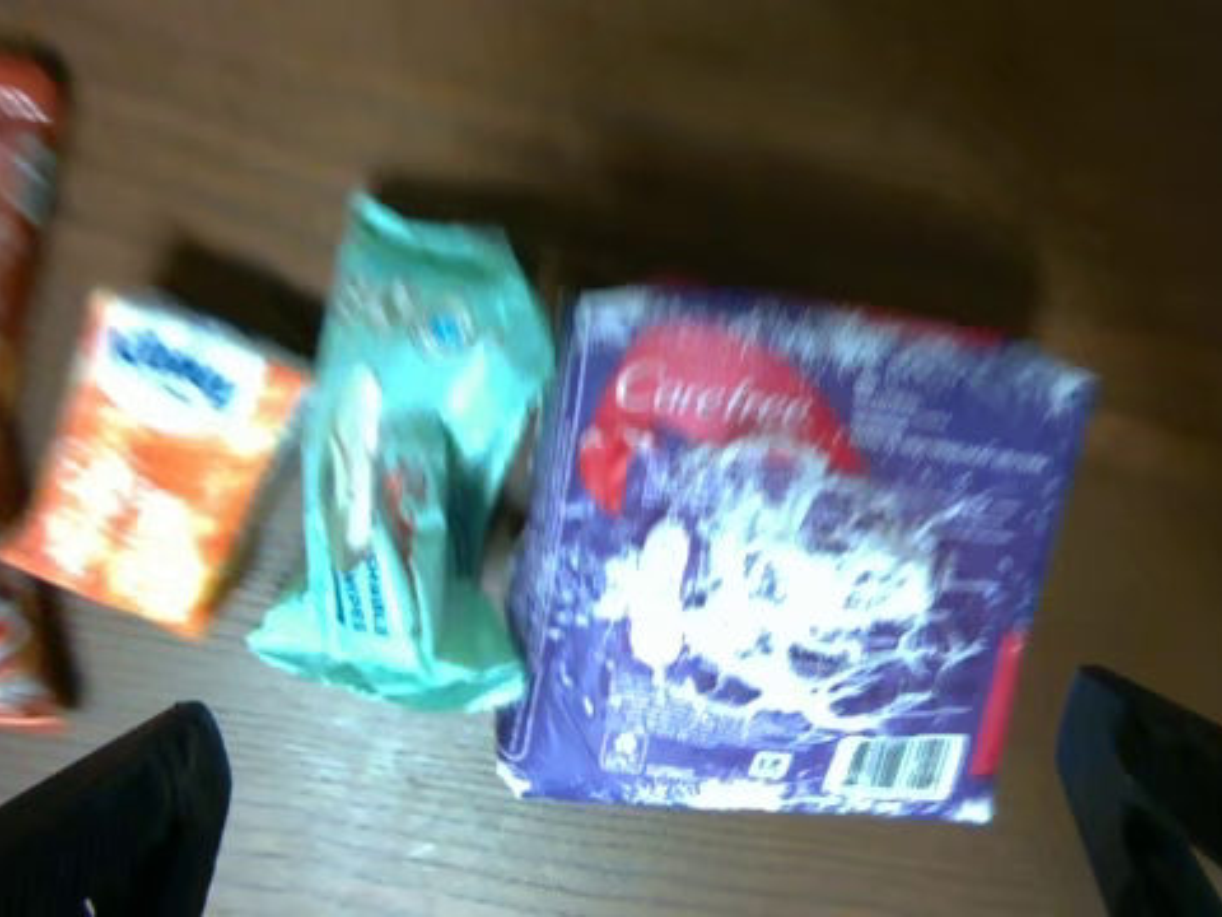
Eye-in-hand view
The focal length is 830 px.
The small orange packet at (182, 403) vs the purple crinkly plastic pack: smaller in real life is the small orange packet.
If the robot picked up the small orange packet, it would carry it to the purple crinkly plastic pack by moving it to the right in the frame.
